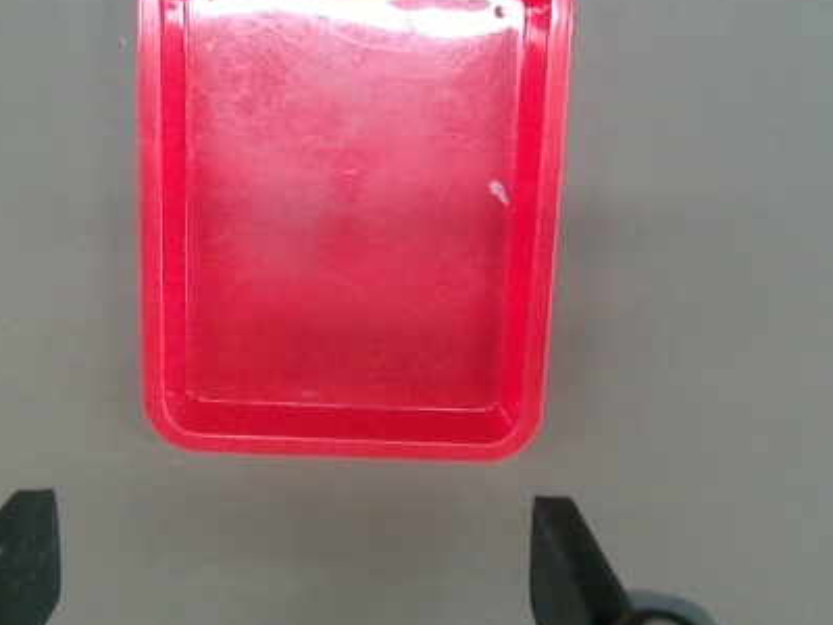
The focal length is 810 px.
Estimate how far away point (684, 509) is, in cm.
57.1
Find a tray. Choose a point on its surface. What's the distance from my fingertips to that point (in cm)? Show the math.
Where the fingertips would meet: pixel (304, 515), depth ≈ 16.4 cm
Tray: pixel (355, 94), depth ≈ 52.4 cm
Ahead = object depth − fingertip depth = 52.4 − 16.4 = 36.0 cm
Right of the fingertips ≈ 0.9 cm
Down from the fingertips ≈ -14.2 cm
Distance = √(ahead² + right² + down²) = √(36.0² + 0.9² + (-14.2)²) = 38.7 cm
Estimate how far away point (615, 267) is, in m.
0.542
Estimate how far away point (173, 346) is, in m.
0.541
